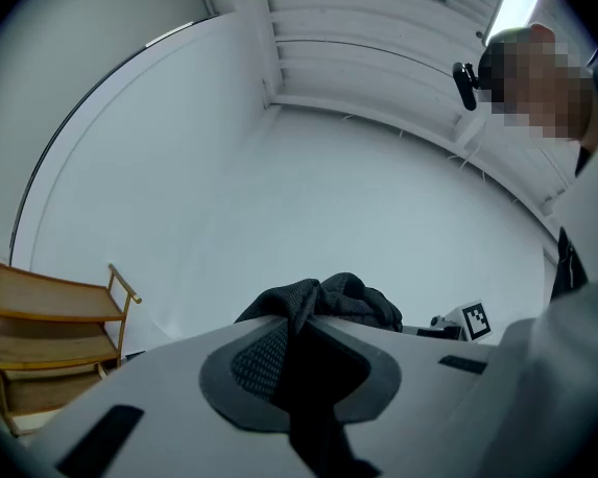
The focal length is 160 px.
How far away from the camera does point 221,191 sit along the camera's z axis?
113.8cm

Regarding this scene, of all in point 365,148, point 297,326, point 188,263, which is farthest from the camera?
point 365,148

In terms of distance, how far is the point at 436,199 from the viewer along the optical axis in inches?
39.91

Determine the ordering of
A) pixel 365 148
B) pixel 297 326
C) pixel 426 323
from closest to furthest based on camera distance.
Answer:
pixel 297 326 → pixel 426 323 → pixel 365 148

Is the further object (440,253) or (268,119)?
(268,119)

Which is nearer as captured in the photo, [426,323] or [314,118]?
[426,323]

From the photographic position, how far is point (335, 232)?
1013 mm

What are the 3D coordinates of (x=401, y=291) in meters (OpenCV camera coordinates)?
(0.657, 0.340, 0.885)

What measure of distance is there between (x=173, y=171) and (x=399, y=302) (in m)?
1.586

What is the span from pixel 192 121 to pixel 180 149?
19.0 cm

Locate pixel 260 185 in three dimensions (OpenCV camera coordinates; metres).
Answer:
(-0.290, -0.406, 1.131)

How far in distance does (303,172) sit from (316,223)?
16.69 inches

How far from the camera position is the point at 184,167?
2.582ft

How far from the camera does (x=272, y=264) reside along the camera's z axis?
3.222 ft

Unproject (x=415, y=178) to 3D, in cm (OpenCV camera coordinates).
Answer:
(95.3, -48.7, 106.7)

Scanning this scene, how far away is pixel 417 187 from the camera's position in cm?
105.0

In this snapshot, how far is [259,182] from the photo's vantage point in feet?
3.737

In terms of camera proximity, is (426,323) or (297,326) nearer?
(297,326)

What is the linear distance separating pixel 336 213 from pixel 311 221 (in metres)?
0.181

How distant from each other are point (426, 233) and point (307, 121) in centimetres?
140.2

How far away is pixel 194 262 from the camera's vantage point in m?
1.012

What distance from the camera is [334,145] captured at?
1.189m

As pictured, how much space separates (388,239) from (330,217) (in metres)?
0.424
